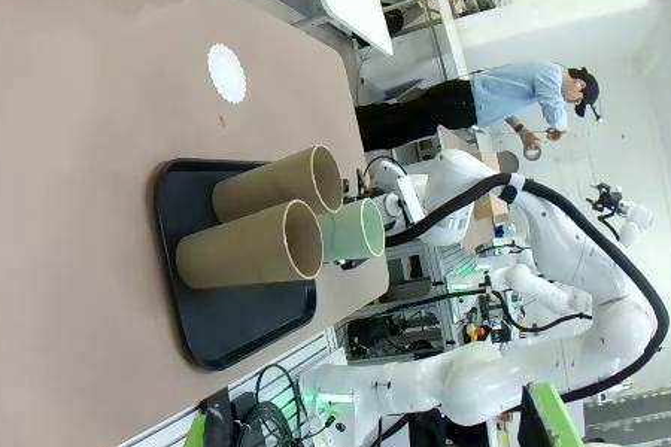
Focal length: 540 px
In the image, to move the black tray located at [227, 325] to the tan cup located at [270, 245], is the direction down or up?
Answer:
Up.
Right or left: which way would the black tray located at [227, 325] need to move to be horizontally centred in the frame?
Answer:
Right.
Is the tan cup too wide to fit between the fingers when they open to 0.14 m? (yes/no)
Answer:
No.
